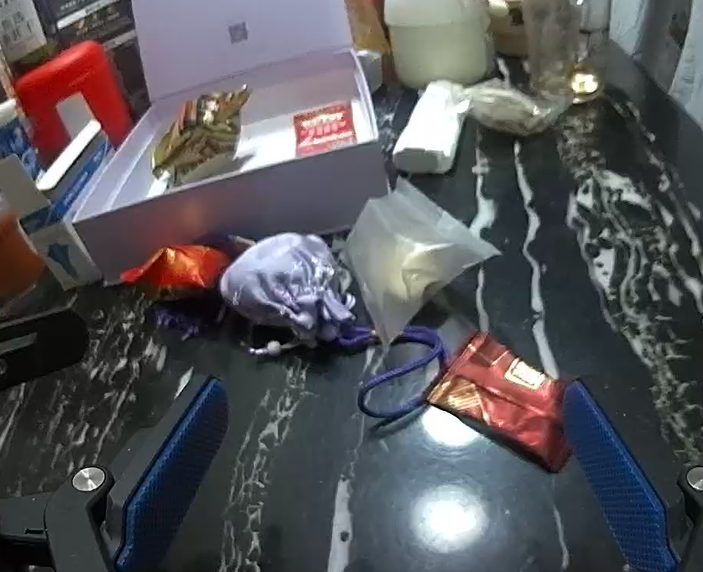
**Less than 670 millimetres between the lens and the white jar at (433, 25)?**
Yes

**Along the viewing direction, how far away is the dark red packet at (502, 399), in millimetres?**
188 millimetres

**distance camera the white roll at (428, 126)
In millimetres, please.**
350 millimetres

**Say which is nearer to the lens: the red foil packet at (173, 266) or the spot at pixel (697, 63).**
The red foil packet at (173, 266)

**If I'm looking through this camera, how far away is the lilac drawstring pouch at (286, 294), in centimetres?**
23.5 centimetres

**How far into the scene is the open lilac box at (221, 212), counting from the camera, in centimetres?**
29.6 centimetres

